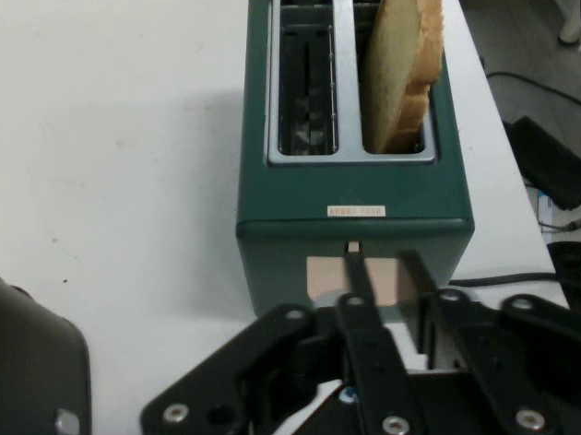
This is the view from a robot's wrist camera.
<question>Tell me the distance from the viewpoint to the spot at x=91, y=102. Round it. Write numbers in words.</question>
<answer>Fifty-four centimetres.</answer>
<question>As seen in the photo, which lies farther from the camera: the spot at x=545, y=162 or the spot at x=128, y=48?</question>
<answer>The spot at x=545, y=162.</answer>
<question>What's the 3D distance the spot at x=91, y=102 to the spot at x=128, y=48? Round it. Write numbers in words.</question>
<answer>Eight centimetres.</answer>
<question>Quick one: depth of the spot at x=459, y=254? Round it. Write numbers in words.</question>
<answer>Thirty-one centimetres.</answer>
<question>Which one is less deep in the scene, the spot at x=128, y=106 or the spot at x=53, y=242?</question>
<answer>The spot at x=53, y=242.</answer>
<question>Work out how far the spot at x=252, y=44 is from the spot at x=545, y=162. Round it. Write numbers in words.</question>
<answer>Ninety centimetres.</answer>
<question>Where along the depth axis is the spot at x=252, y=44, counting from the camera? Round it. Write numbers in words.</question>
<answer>Thirty-six centimetres.</answer>
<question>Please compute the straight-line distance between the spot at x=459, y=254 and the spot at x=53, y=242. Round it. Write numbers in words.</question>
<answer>Thirty-three centimetres.</answer>
